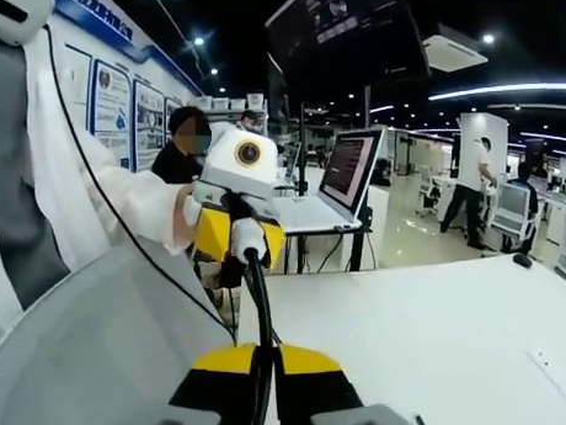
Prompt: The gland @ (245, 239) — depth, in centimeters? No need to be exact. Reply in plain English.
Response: From the viewpoint of this photo, the gland @ (245, 239) is 16 centimeters away.

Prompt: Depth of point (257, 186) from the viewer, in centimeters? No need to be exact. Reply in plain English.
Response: The depth of point (257, 186) is 26 centimeters.

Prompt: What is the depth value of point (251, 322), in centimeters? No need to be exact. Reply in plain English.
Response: Measured from the camera, point (251, 322) is 47 centimeters away.

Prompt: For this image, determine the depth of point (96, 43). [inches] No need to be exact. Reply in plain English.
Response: The depth of point (96, 43) is 52 inches.

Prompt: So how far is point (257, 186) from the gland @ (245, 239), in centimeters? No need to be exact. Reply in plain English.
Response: distance from point (257, 186) to the gland @ (245, 239) is roughly 11 centimeters

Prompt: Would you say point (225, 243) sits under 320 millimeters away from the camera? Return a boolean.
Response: True

